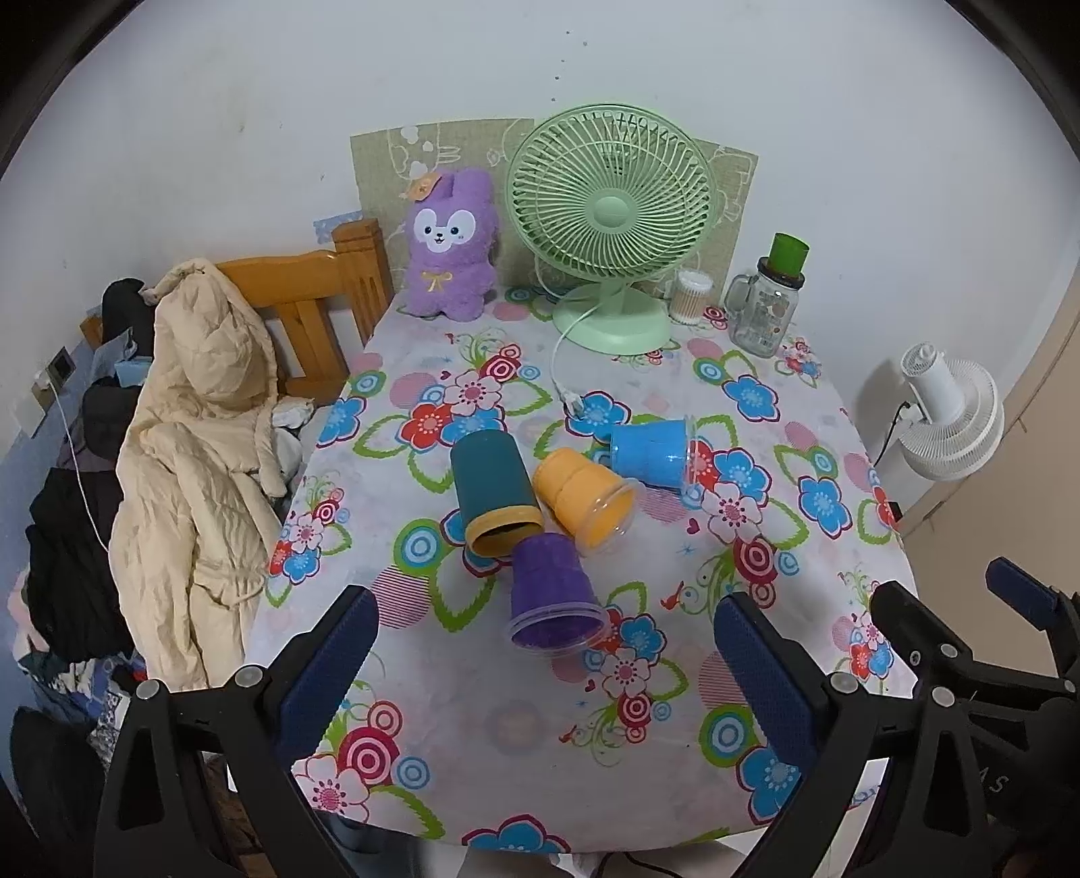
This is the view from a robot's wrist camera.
Which is closer to the camera if you compare the beige coat at (196, 446) and the orange cup at (584, 497)? Answer in a sentence.
Between the orange cup at (584, 497) and the beige coat at (196, 446), the nearer to the camera turns out to be the orange cup.
Which is closer to the camera if you compare the cotton-swab tub at (689, 294) and the dark teal cup at (493, 490)? Answer in a sentence.
Between the dark teal cup at (493, 490) and the cotton-swab tub at (689, 294), the nearer to the camera turns out to be the dark teal cup.
Which is closer to the camera if you compare the purple cup at (551, 595) and the blue cup at (655, 450)? Answer in a sentence.
Between the blue cup at (655, 450) and the purple cup at (551, 595), the nearer to the camera turns out to be the purple cup.
Which is closer to the camera if you compare the purple plush at (449, 247) and the green desk fan at (608, 223)? Answer in a sentence.
Between the green desk fan at (608, 223) and the purple plush at (449, 247), the nearer to the camera turns out to be the green desk fan.
For a two-finger grasp, how wide is the blue cup at (655, 450)? (Unit: centimeters) Answer in a sentence.
The span of the blue cup at (655, 450) from edge to edge is 7 cm.
